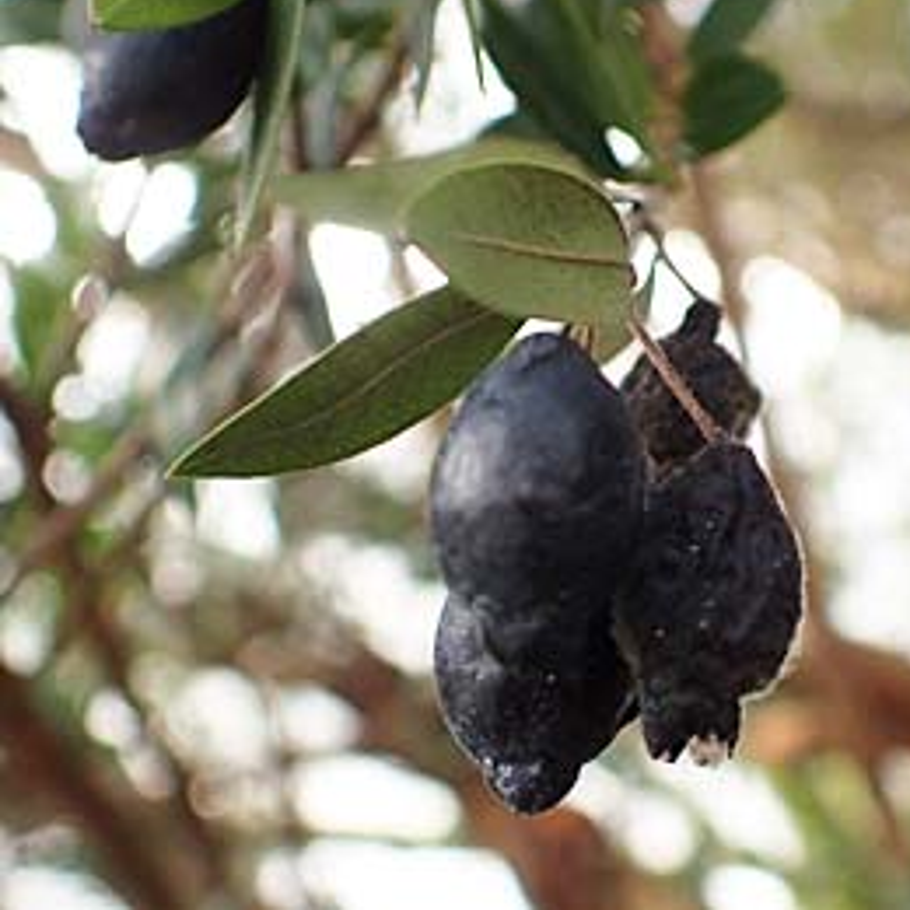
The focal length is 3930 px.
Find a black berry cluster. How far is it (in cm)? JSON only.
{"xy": [600, 575], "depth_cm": 14.3}
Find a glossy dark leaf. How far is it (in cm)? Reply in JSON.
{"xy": [358, 390], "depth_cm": 15.1}
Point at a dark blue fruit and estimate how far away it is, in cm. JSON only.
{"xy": [708, 600], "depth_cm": 14.4}
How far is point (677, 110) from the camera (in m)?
0.212
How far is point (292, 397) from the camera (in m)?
0.149
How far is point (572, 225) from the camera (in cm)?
14.6
